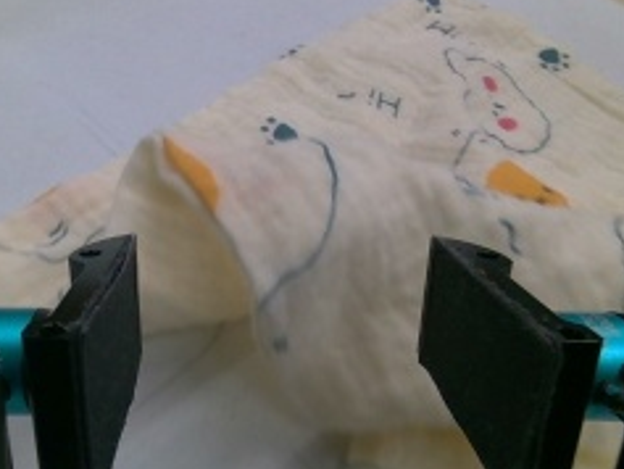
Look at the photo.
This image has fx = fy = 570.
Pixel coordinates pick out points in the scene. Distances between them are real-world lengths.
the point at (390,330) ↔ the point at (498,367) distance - 32 mm.
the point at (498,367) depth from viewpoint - 80 mm.
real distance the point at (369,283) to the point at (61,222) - 98 mm.
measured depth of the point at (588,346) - 72 mm.
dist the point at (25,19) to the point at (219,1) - 89 mm.
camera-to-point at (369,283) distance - 109 mm.
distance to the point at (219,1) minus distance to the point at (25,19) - 47 mm.
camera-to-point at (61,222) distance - 159 mm.
